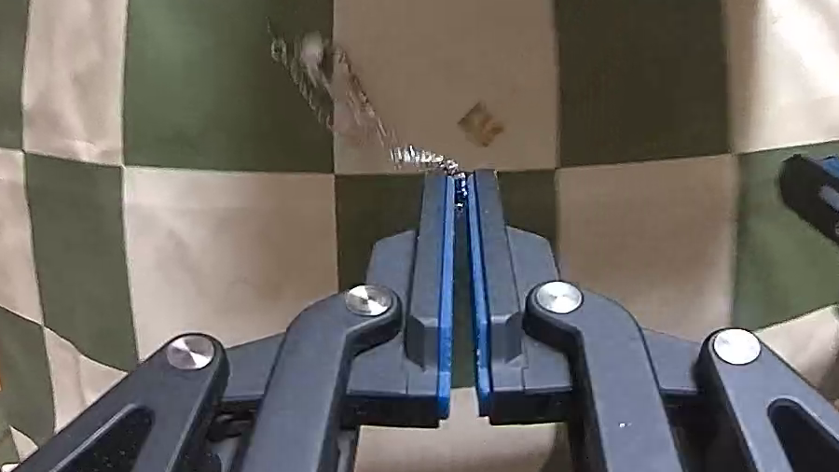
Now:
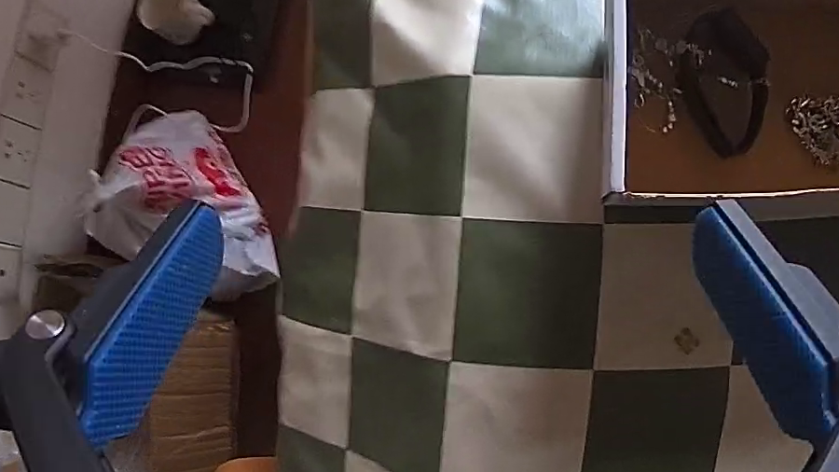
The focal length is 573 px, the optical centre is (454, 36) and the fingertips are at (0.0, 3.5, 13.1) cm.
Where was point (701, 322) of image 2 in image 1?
[503, 94]
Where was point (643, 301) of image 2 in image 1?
[407, 61]
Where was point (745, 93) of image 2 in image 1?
out of view
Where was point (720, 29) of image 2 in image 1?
out of view
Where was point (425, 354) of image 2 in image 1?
[93, 160]
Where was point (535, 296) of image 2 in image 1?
[236, 53]
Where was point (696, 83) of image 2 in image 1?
out of view
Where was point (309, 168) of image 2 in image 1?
out of view
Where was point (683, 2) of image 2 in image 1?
out of view
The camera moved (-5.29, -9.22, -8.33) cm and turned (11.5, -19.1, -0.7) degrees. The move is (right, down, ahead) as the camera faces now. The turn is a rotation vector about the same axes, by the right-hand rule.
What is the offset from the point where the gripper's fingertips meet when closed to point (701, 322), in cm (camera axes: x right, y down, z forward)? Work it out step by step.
In image 1: (503, 94)
Lens distortion: too large to triangulate
Estimated depth ≈ 25.3 cm
Right of the camera ≈ 13.0 cm
Down from the camera ≈ 15.0 cm
Offset = (right, down, depth) - fingertips = (13.0, 15.0, 25.3) - (0.0, 3.5, 13.1) = (13.0, 11.5, 12.2) cm
Between the fingers? no
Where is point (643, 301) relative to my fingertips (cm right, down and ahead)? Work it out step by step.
In image 1: (407, 61)
Lens distortion: too large to triangulate
Estimated depth ≈ 26.3 cm
Right of the camera ≈ 9.8 cm
Down from the camera ≈ 13.8 cm
Offset = (right, down, depth) - fingertips = (9.8, 13.8, 26.3) - (0.0, 3.5, 13.1) = (9.8, 10.3, 13.2) cm
Between the fingers? no
